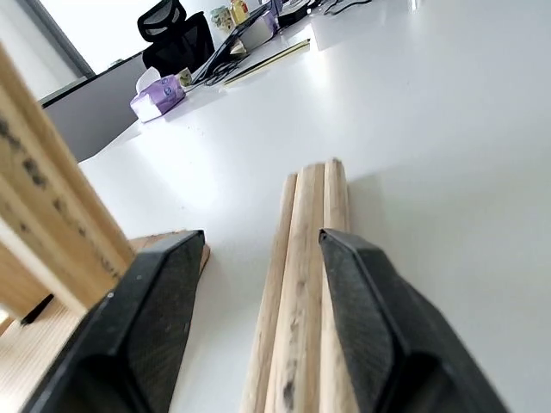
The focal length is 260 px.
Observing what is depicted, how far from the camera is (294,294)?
103 millimetres

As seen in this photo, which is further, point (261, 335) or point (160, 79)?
point (160, 79)

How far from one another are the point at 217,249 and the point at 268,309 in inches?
3.03

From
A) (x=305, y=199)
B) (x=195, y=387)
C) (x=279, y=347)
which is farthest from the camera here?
(x=305, y=199)

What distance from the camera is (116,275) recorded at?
0.13 meters

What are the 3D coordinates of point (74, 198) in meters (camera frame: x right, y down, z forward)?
(-0.082, -0.010, 0.111)

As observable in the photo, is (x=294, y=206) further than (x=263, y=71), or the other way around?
(x=263, y=71)

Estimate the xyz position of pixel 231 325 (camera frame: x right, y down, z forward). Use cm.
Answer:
(-1.8, 5.1, 12.7)

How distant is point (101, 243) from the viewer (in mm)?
123

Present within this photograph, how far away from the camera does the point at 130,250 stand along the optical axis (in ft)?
0.45

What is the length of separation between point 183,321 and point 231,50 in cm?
90.9

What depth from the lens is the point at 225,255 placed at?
0.16m

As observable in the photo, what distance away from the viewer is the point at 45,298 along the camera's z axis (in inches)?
7.12

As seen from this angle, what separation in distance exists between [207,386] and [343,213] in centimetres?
9.7

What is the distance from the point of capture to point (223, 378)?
110 millimetres

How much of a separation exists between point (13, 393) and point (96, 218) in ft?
0.34

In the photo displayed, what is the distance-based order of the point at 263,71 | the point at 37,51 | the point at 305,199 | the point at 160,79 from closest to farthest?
the point at 305,199 < the point at 263,71 < the point at 160,79 < the point at 37,51

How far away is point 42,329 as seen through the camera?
0.520 ft

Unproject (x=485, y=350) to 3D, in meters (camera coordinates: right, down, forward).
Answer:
(0.065, 0.039, 0.078)

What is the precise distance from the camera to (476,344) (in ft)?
0.26

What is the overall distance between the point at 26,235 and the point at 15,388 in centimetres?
9.5

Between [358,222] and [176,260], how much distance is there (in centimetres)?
9.5

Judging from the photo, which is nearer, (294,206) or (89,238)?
(89,238)
